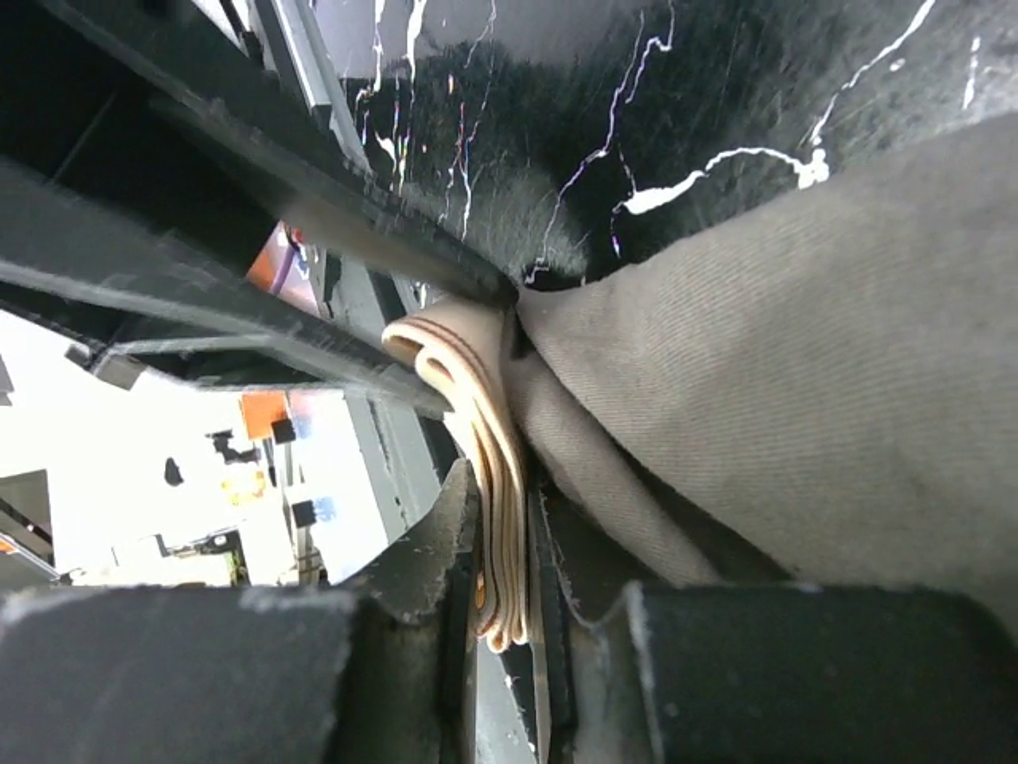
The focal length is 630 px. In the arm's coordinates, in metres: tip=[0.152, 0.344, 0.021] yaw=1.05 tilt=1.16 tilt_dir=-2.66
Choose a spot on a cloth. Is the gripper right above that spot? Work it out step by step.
Cloth: pixel (804, 366)
Going straight down, the gripper lands at: (552, 458)
Gap right in the picture ~ 0.068 m
Gap up in the picture ~ 0.044 m
Picture right, in the arm's axes = (cos(yaw), sin(yaw)) = (cos(1.05), sin(1.05)) = (0.498, 0.867)
Picture up, in the arm's axes = (-sin(yaw), cos(yaw)) = (-0.867, 0.498)
Move = gap right * picture right + gap up * picture up = 0.068 * (0.498, 0.867) + 0.044 * (-0.867, 0.498) = (-0.004, 0.081) m
Target = tip + move = (0.152, 0.344) + (-0.004, 0.081) = (0.148, 0.425) m
Length of the move = sqrt((-0.004)**2 + 0.081**2) = 0.081 m
Lined up (within 0.02 m)? 0.081 >= 0.02, so no
